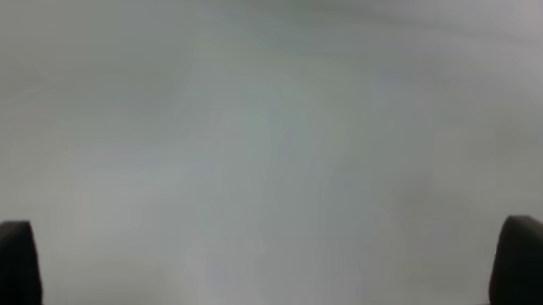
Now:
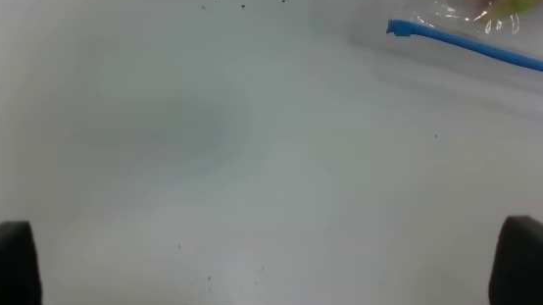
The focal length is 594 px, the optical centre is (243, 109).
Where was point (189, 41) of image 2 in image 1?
[96, 62]
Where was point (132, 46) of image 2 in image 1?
[34, 75]
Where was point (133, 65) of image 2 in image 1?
[38, 95]
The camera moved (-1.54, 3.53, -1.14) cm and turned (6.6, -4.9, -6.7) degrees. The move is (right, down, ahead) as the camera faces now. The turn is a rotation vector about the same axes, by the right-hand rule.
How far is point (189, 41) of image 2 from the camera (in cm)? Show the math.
Same point in image 1: (96, 62)
Lens distortion: small
With the camera's turn undone = (96, 62) rotated by (-6.6, 4.9, 6.7) degrees = (152, 117)
Parallax in y = 117 - 41 = 76 px
Pixels from centre = 117 - 109 = 8 px
Depth = (focal length · move down - pixels from centre · move ahead) / parallax = (594 · 3.53 - 8 · (-1.14)) / 76 = (2096.82 - (-9.12)) / 76 = 2105.94 / 76 = 27.7 cm
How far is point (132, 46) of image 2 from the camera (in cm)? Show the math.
Same point in image 1: (34, 75)
Lens distortion: small
With the camera's turn undone = (34, 75) rotated by (-6.6, 4.9, 6.7) degrees = (91, 123)
Parallax in y = 123 - 46 = 77 px
Pixels from centre = 123 - 109 = 14 px
Depth = (focal length · move down - pixels from centre · move ahead) / parallax = (594 · 3.53 - 14 · (-1.14)) / 77 = (2096.82 - (-15.96)) / 77 = 2112.78 / 77 = 27.4 cm
